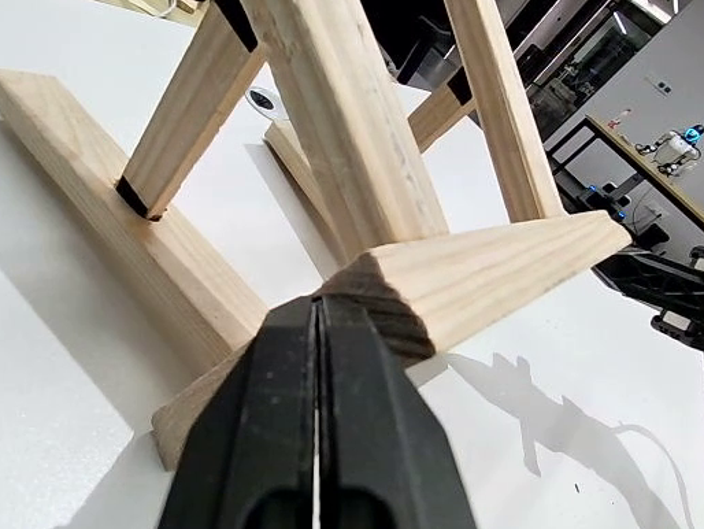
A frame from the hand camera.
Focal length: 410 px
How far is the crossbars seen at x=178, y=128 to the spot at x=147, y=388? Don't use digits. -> Eleven centimetres.
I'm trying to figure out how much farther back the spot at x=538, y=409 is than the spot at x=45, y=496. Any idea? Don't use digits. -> Twenty-two centimetres.
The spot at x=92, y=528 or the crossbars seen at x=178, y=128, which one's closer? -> The spot at x=92, y=528.
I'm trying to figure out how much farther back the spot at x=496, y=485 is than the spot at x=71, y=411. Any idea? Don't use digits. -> Eleven centimetres.
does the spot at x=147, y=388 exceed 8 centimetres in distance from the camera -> Yes.
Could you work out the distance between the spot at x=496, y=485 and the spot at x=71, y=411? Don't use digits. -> Twenty-four centimetres.
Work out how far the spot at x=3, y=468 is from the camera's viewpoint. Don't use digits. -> Twelve centimetres.
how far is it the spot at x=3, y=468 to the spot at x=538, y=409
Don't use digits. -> Thirty-five centimetres.
